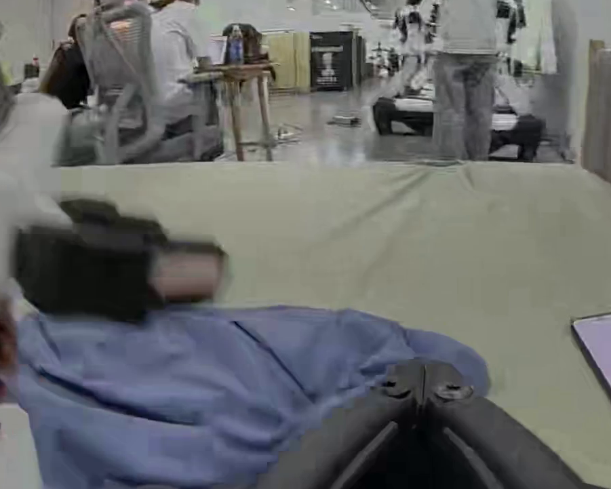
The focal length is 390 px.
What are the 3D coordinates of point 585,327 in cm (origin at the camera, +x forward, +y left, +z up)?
(33.9, -29.6, -10.4)

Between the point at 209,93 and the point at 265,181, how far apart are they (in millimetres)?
934

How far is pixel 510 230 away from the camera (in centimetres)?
58.6

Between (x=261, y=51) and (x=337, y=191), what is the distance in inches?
67.91

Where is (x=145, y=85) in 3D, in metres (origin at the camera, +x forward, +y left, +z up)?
(1.309, 0.626, 0.545)

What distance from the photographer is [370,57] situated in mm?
6565

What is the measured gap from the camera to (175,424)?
1.037 ft

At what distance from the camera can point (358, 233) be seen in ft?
2.09

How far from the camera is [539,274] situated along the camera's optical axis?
0.46 m

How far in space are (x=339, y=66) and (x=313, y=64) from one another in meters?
0.50

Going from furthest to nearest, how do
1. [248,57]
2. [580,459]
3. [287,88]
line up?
[287,88] > [248,57] > [580,459]

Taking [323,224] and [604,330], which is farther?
[323,224]

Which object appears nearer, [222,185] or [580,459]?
[580,459]

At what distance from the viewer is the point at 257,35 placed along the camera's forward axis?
6.939 feet

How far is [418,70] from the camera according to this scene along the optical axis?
3448mm

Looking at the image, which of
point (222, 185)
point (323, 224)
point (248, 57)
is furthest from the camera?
point (248, 57)

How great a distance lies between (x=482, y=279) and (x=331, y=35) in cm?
719.5

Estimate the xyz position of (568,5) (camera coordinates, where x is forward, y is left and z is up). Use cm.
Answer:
(214.5, -199.5, 193.0)

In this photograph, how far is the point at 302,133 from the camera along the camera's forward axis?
12.946 feet

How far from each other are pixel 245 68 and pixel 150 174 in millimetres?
1227

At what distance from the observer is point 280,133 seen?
374.9 cm

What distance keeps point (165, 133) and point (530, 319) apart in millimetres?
1490

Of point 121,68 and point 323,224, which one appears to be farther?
point 121,68
